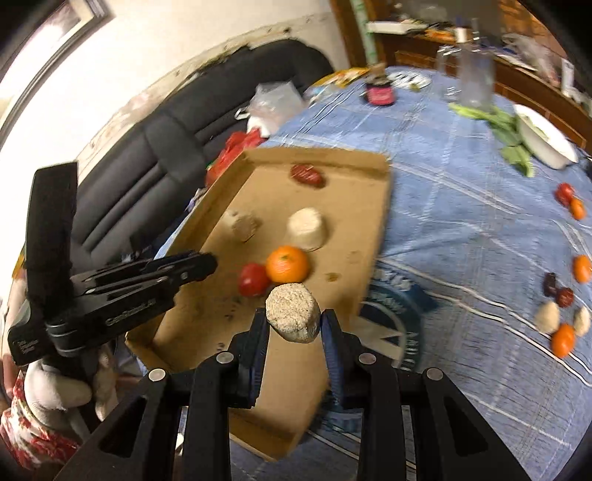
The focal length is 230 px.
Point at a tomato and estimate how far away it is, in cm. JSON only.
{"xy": [254, 281], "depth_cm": 19.6}
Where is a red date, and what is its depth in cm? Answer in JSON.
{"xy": [305, 174], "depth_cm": 25.8}
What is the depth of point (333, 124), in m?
0.337
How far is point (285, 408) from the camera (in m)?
0.156
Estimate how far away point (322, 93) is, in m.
0.799
